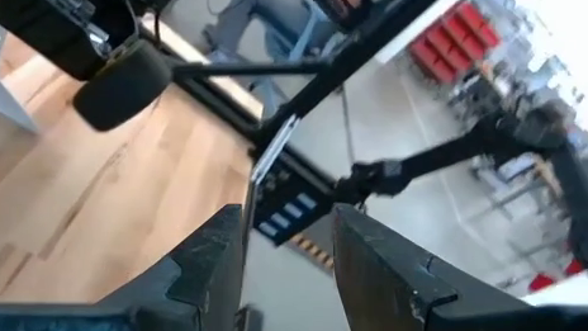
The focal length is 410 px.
farther from camera: pixel (205, 169) or pixel (439, 293)?
pixel (205, 169)

Tell me the distance from the camera to pixel (375, 145). (Unit: mm)
around 3899 millimetres

Does the gap between the lens and pixel (33, 6) exceed 600 millimetres?
no

I'm trying to tell which is farther from the camera, pixel (359, 154) or pixel (212, 255).
pixel (359, 154)

Find the distance between pixel (212, 255) and pixel (439, 293). (Unit: mm)
around 38 millimetres

Based on this photo, what's the distance between pixel (228, 272) and pixel (33, 6) (mm)?
around 331 millimetres

Tell me the distance from the camera to pixel (228, 272). (Unit: mm)
around 78 millimetres

